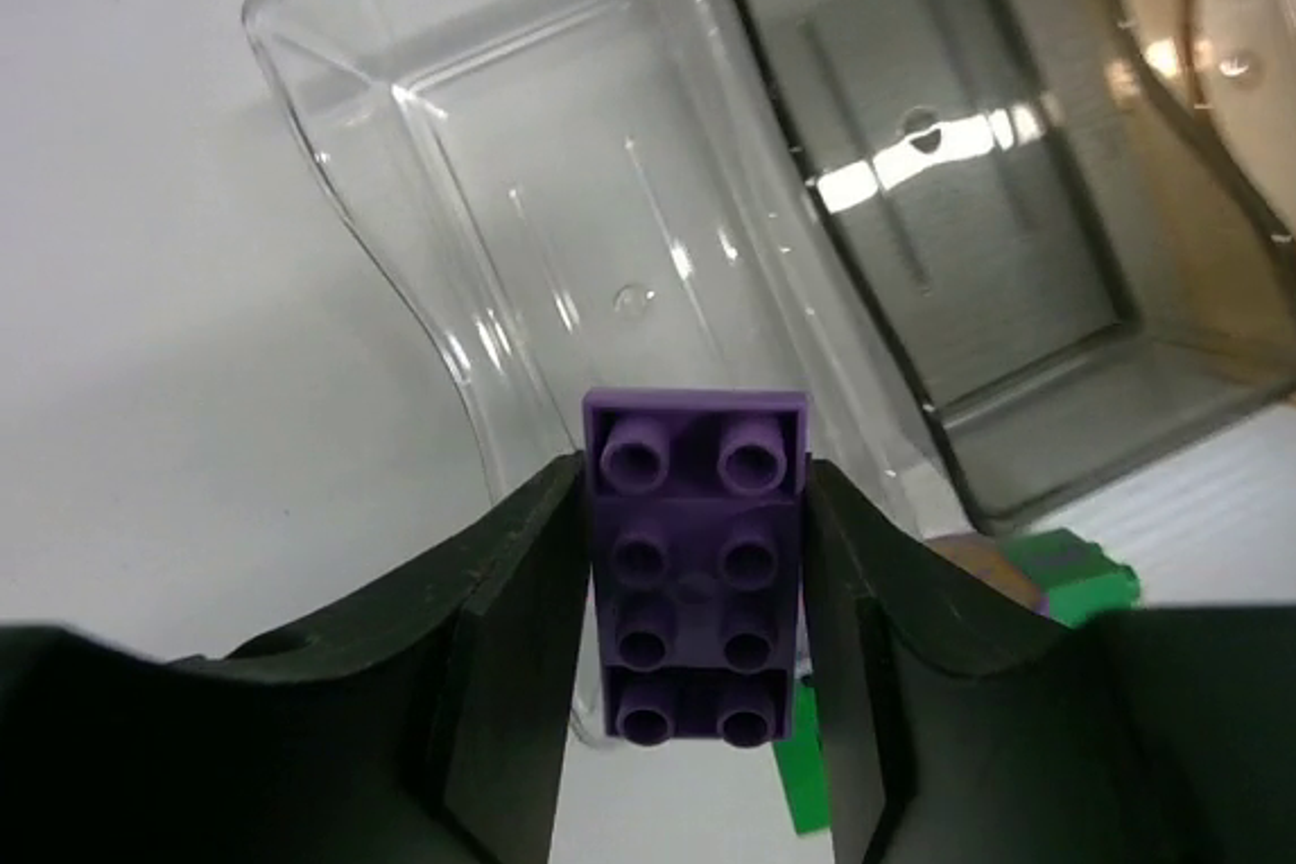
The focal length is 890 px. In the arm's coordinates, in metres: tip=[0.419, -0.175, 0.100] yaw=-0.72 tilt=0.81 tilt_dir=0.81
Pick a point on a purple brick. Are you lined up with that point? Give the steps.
Purple brick: at (695, 487)
Spot straight below the gripper: (692, 473)
Gap right in the picture ≈ 0.001 m
Gap up in the picture ≈ 0.001 m
Picture right, in the arm's axes = (cos(yaw), sin(yaw)) = (cos(-0.72), sin(-0.72)) = (0.752, -0.659)
Picture up, in the arm's axes = (-sin(yaw), cos(yaw)) = (0.659, 0.752)
Move = gap right · picture right + gap up · picture up = 0.001 · (0.752, -0.659) + 0.001 · (0.659, 0.752) = (0.001, 0.000) m
Target = tip + move = (0.419, -0.175) + (0.001, 0.000) = (0.420, -0.175) m
Distance to move = √(0.001² + 0.000²) = 0.001 m
Lined up (within 0.02 m)? 0.001 < 0.02, so yes
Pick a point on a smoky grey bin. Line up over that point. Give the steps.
Smoky grey bin: at (996, 249)
Spot straight below the gripper: (692, 473)
Gap right in the picture ≈ 0.080 m
Gap up in the picture ≈ 0.042 m
Picture right, in the arm's axes = (cos(yaw), sin(yaw)) = (cos(-0.72), sin(-0.72)) = (0.752, -0.659)
Picture up, in the arm's axes = (-sin(yaw), cos(yaw)) = (0.659, 0.752)
Move = gap right · picture right + gap up · picture up = 0.080 · (0.752, -0.659) + 0.042 · (0.659, 0.752) = (0.088, -0.021) m
Target = tip + move = (0.419, -0.175) + (0.088, -0.021) = (0.507, -0.196) m
Distance to move = √(0.088² + (-0.021)²) = 0.090 m
Lined up to begin with (within 0.02 m)? 0.090 ≥ 0.02, so no
